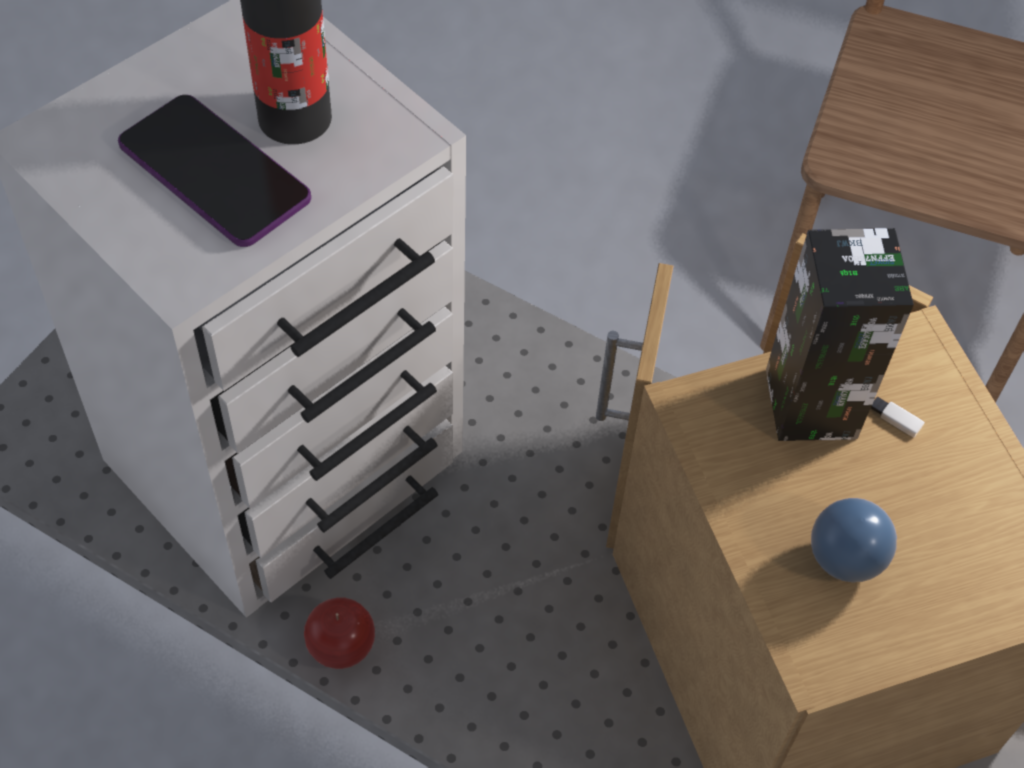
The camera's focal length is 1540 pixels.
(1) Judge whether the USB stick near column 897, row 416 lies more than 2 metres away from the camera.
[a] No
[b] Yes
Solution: a
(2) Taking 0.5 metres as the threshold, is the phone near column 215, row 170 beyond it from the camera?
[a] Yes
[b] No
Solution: a
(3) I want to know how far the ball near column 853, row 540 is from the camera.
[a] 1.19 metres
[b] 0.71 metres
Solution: a
